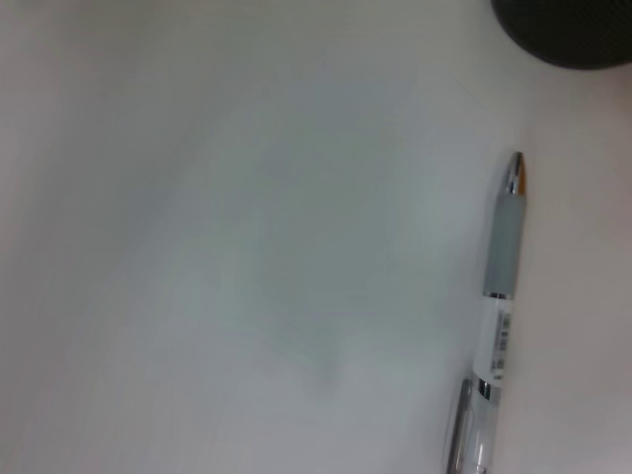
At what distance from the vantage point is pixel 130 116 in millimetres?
277

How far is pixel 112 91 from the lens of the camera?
279 millimetres

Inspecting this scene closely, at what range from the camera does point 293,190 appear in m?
0.257

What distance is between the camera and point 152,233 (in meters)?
0.273

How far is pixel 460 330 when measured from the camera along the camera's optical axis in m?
0.240

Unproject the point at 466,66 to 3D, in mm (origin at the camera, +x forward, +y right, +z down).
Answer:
(240, 57, -69)

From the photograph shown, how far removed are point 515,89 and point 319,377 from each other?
0.464 feet

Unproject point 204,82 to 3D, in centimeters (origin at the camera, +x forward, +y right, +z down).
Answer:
(26.8, -5.3, -7.0)

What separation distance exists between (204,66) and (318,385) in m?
0.149

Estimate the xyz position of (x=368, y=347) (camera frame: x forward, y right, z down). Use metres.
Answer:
(0.249, 0.019, 0.045)

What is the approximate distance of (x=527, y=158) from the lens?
234mm

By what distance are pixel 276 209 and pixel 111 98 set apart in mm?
96

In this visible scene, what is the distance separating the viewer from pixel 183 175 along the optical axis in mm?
270

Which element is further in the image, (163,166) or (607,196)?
(163,166)

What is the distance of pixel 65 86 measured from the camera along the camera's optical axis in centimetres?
28.5

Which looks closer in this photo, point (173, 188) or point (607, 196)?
point (607, 196)

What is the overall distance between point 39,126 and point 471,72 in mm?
200

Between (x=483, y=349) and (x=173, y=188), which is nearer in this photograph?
(x=483, y=349)

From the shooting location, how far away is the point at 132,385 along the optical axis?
27.5 centimetres

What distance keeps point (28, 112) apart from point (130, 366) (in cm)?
13.2

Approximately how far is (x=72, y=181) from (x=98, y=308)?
0.061m
